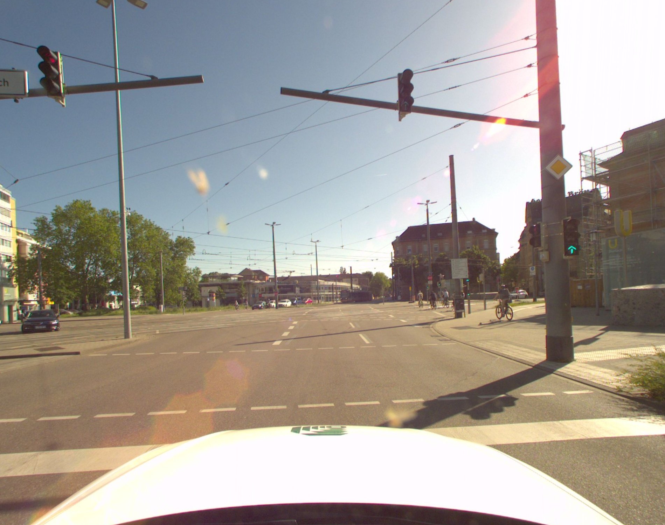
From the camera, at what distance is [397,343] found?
11386mm

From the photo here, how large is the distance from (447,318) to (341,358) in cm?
1486

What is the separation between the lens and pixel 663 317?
39.8ft

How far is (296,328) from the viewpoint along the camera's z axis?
58.6ft

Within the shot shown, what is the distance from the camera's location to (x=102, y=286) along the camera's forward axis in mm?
59992

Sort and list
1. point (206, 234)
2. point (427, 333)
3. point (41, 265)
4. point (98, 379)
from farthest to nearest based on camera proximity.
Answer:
1. point (41, 265)
2. point (206, 234)
3. point (427, 333)
4. point (98, 379)

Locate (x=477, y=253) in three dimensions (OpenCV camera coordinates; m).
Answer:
(31.84, -1.68, 77.93)

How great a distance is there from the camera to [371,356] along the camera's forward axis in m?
8.91

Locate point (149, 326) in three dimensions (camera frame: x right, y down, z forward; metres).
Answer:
(-12.56, 4.34, 22.15)

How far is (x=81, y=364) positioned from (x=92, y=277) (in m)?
59.4

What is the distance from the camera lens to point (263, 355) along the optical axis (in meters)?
9.36

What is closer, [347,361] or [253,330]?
[347,361]

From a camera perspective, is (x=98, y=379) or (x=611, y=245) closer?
(x=98, y=379)

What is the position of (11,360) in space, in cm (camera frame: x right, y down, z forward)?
(-913, 273, 892)

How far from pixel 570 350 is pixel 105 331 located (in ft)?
71.6

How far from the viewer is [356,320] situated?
22.4 metres

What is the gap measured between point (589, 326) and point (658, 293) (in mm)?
2221

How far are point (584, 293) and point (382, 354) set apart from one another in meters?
23.6

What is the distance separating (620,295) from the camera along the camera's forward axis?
1325 cm

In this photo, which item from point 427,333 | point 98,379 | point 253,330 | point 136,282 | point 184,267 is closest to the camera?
point 98,379

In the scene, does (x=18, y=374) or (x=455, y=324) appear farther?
(x=455, y=324)

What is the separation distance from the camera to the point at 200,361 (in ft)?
27.7

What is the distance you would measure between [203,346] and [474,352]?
28.4 ft
